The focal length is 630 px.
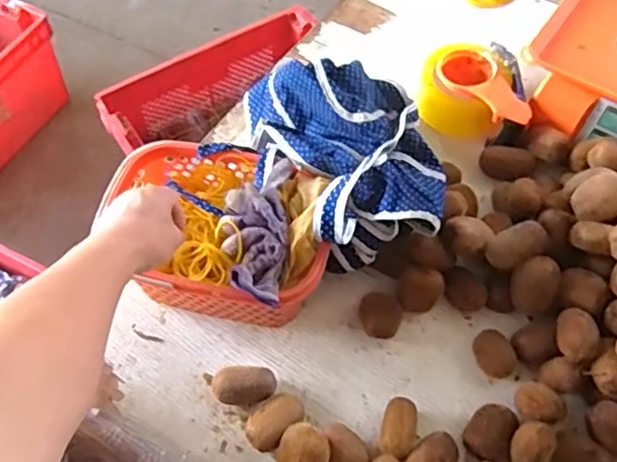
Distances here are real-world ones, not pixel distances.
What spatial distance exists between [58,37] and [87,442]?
1988 mm

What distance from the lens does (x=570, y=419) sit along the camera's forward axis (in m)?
0.67

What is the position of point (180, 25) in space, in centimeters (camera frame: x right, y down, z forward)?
(-44.2, -70.8, 214.3)

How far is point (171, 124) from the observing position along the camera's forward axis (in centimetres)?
171.3

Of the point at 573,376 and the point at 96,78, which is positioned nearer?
the point at 573,376

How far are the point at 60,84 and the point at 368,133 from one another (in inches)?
58.52

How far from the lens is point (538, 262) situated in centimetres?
68.4

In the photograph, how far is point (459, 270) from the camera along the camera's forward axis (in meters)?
0.73

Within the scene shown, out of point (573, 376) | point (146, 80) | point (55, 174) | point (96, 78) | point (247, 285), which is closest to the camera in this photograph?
point (247, 285)

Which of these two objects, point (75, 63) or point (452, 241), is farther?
point (75, 63)

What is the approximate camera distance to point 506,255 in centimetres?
69.7

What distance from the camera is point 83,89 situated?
2009mm

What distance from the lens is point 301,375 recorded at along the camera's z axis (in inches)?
27.53

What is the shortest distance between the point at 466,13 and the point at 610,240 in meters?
0.52

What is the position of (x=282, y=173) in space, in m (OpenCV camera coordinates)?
(-0.028, -0.061, 0.665)

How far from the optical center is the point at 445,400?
2.252 ft

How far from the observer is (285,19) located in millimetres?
1712

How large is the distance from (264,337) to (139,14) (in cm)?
179.2

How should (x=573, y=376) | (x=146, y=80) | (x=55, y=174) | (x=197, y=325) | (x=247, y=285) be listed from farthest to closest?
(x=55, y=174) > (x=146, y=80) > (x=197, y=325) > (x=573, y=376) > (x=247, y=285)

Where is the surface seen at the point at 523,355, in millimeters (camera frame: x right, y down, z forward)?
(232, 135, 691)

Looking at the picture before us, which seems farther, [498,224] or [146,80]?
[146,80]

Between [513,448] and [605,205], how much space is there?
0.28 metres

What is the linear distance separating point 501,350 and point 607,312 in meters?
0.11
